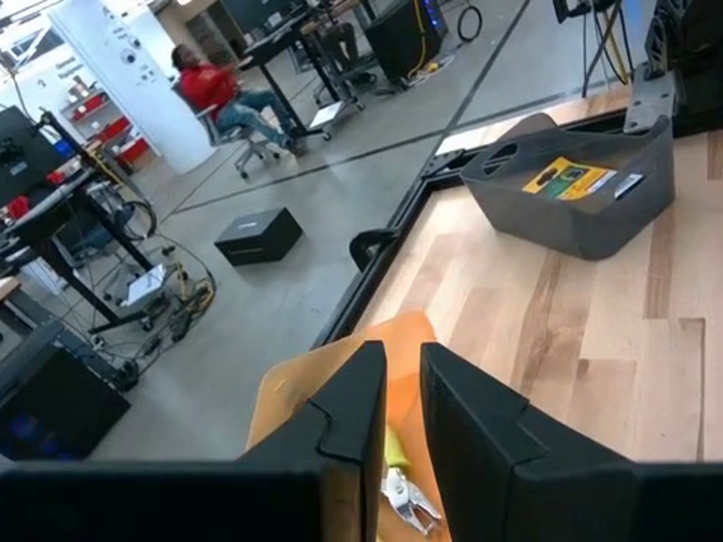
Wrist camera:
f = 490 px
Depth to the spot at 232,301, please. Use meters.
~2.85m
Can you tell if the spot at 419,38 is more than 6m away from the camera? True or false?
false
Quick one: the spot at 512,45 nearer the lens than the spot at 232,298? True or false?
false
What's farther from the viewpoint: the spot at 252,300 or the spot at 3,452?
the spot at 252,300
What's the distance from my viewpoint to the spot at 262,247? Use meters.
~2.97m
